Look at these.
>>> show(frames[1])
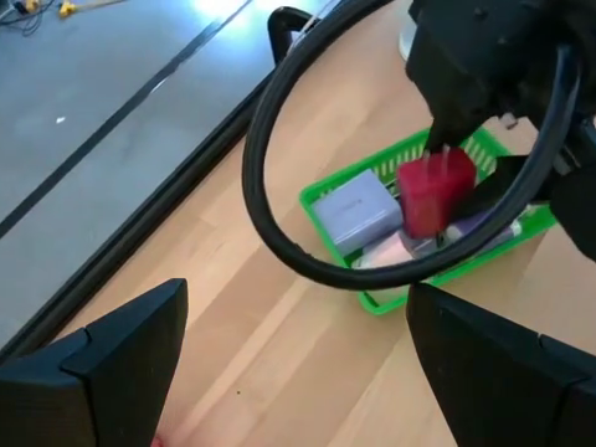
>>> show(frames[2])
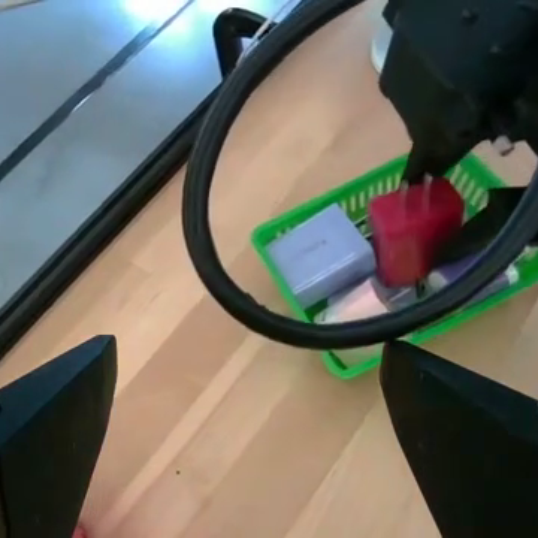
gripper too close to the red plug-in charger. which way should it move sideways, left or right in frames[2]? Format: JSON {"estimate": "left"}
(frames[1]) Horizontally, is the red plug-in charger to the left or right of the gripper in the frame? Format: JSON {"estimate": "right"}
